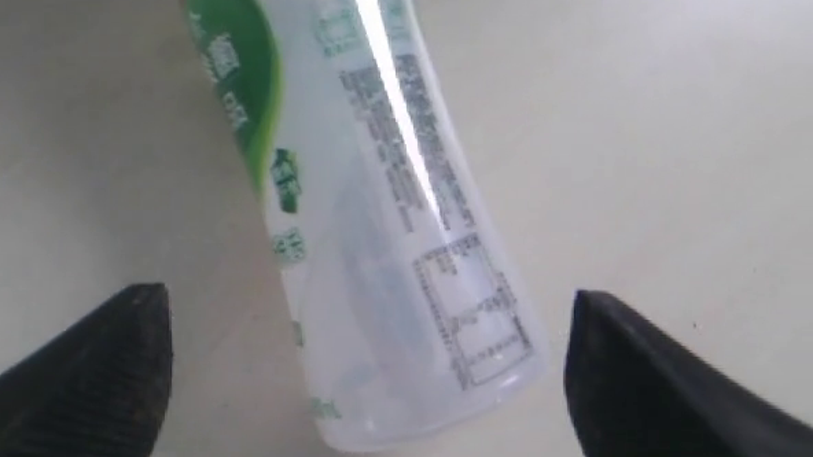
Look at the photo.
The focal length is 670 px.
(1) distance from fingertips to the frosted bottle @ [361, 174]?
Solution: 1.9 in
